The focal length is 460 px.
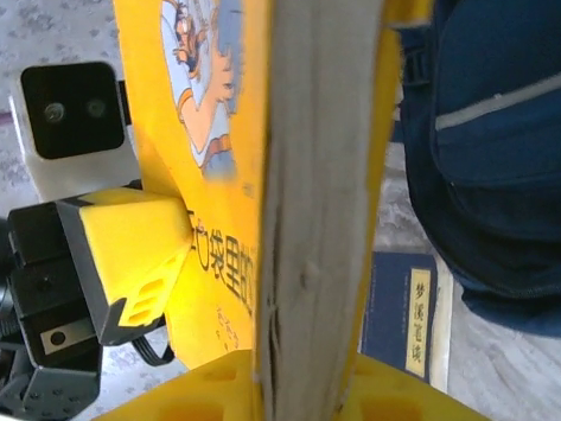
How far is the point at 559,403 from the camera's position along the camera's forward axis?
298 mm

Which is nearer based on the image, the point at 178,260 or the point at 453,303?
the point at 178,260

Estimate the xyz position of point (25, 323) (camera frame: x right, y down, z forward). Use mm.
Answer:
(-102, 45, 186)

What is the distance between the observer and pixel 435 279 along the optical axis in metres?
0.402

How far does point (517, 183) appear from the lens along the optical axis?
0.266 metres

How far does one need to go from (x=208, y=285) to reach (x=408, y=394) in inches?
2.88

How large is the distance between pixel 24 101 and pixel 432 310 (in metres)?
0.347

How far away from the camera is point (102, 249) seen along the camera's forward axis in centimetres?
15.1

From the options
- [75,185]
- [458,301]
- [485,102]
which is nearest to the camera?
[75,185]

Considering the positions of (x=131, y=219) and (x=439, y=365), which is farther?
(x=439, y=365)

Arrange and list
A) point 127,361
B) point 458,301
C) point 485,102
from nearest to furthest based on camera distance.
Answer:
1. point 485,102
2. point 458,301
3. point 127,361

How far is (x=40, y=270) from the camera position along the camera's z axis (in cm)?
19.0

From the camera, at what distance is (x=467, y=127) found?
0.316 m

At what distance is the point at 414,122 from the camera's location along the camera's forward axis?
0.376m

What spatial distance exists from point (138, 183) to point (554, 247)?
0.222 metres

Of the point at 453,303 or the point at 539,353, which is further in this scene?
the point at 453,303

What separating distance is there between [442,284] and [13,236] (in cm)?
33.1

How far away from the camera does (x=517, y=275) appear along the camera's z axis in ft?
0.847

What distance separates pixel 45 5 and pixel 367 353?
66.7cm

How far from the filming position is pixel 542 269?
248mm

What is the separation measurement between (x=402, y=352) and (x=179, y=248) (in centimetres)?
34.6

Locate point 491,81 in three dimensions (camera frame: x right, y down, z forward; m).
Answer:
(0.140, -0.086, 0.303)

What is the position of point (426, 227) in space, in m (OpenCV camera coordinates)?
(0.105, 0.012, 0.335)
